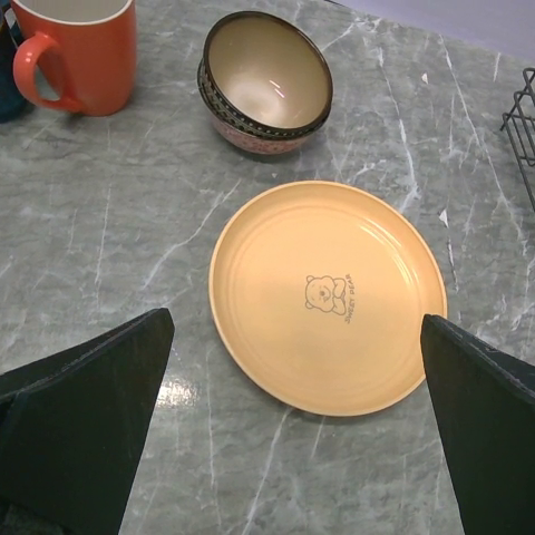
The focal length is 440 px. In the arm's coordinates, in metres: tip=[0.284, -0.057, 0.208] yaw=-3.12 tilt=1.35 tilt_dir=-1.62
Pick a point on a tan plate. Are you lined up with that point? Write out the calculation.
Tan plate: at (326, 283)
Going straight down, the gripper lands at: (226, 408)
Gap right in the picture ≈ 0.073 m
Gap up in the picture ≈ 0.106 m
Picture right, in the arm's axes = (cos(yaw), sin(yaw)) = (cos(-3.12), sin(-3.12)) = (-1.000, -0.022)
Picture up, in the arm's axes = (-sin(yaw), cos(yaw)) = (0.022, -1.000)
Move = gap right * picture right + gap up * picture up = 0.073 * (-1.000, -0.022) + 0.106 * (0.022, -1.000) = (-0.071, -0.108) m
New position = tip + move = (0.284, -0.057) + (-0.071, -0.108) = (0.213, -0.165) m
Length of the move = sqrt((-0.071)^2 + (-0.108)^2) = 0.129 m
Lined up (within 0.02 m)? 0.129 >= 0.02, so no
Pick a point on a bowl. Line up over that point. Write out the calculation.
Bowl: at (265, 73)
Going straight down, the gripper lands at: (226, 408)
Gap right in the picture ≈ 0.000 m
Gap up in the picture ≈ 0.290 m
Picture right, in the arm's axes = (cos(yaw), sin(yaw)) = (cos(-3.12), sin(-3.12)) = (-1.000, -0.022)
Picture up, in the arm's axes = (-sin(yaw), cos(yaw)) = (0.022, -1.000)
Move = gap right * picture right + gap up * picture up = 0.000 * (-1.000, -0.022) + 0.290 * (0.022, -1.000) = (0.006, -0.290) m
New position = tip + move = (0.284, -0.057) + (0.006, -0.290) = (0.290, -0.347) m
Length of the move = sqrt(0.006^2 + (-0.290)^2) = 0.290 m
Lined up to begin with (within 0.02 m)? 0.290 >= 0.02, so no
